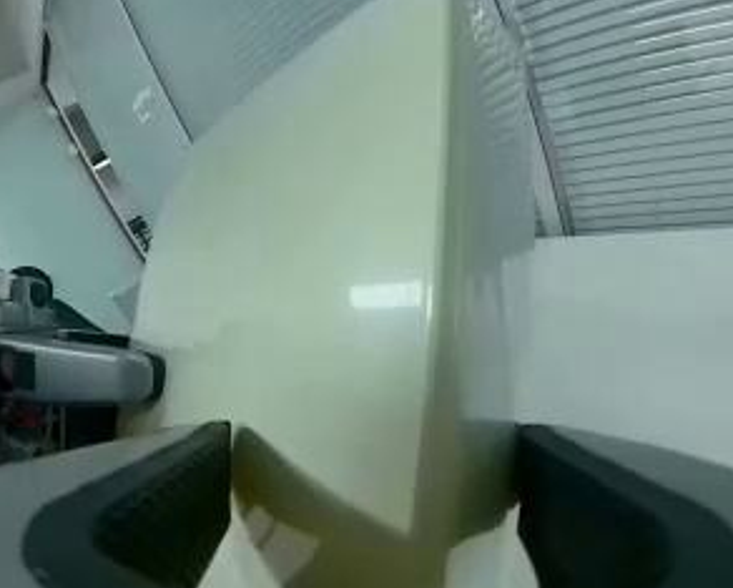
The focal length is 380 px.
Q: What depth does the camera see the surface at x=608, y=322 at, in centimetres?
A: 39.1 cm from the camera.
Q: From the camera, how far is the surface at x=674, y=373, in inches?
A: 11.8 in.
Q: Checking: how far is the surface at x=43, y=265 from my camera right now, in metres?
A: It's about 2.259 m away.
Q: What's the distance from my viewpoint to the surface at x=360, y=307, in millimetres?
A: The depth is 96 mm.
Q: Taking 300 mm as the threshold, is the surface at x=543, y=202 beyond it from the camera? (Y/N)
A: Y
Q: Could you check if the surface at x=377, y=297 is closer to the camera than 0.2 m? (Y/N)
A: Y
